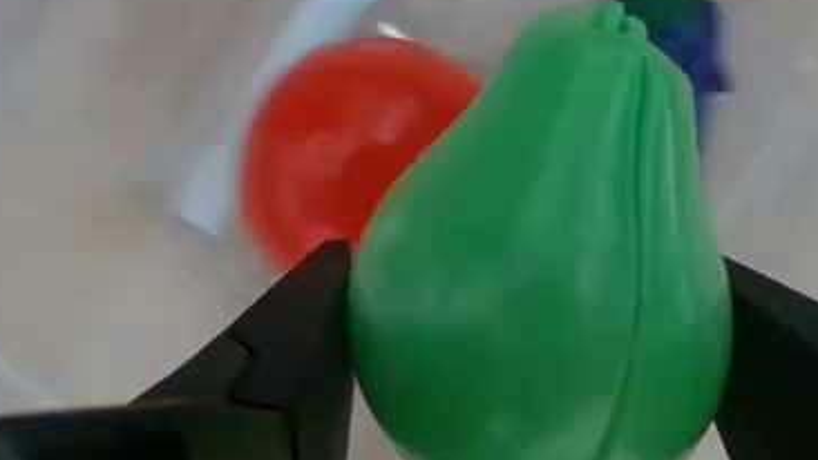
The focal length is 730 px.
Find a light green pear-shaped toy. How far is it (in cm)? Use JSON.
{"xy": [546, 289], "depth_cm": 7.5}
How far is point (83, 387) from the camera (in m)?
0.170
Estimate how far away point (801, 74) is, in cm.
18.0
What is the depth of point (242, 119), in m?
0.167
